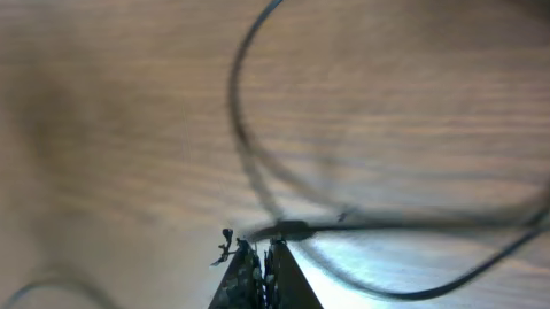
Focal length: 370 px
- Could you estimate how far point (44,28) is from the camera?
- About 33.3 cm.
- which is deeper point (516,111) or point (308,175)
- Point (308,175).
- ok so point (102,273) and point (342,222), which one is further away from the camera in this shot
- Point (102,273).
